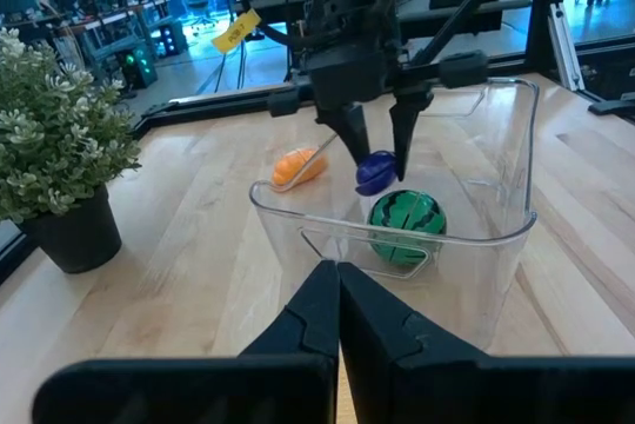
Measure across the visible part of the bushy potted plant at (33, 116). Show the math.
True size ≈ 14.5 cm
Edge pixels: (11, 220), (49, 46)
Apparent size = √((49 − 11)² + (220 − 46)²) = 178 px
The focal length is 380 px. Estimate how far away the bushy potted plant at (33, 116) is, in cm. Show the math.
Depth = focal length × true size / apparent size = 380 × 14.5 / 178 = 31.0 cm
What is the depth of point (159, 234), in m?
0.43
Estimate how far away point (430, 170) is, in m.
0.45
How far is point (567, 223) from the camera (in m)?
0.34
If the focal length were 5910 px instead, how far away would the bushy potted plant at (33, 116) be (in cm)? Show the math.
Depth = focal length × true size / apparent size = 5910 × 14.5 / 178 = 481.4 cm
